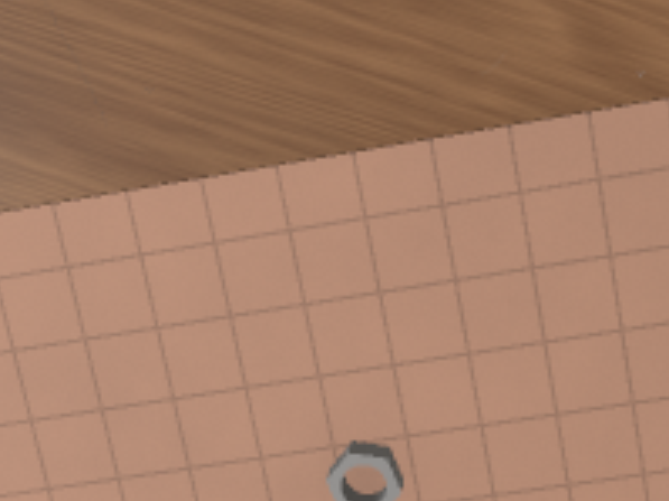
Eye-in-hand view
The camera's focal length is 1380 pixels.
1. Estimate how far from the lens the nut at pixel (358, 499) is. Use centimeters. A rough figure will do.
27cm
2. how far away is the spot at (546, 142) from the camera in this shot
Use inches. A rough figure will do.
10in
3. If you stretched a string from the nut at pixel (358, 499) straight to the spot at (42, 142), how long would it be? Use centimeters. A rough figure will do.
9cm
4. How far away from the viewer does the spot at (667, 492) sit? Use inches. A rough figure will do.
10in
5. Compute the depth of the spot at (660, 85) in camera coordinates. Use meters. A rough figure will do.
0.25m
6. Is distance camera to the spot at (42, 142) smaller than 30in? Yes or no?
yes
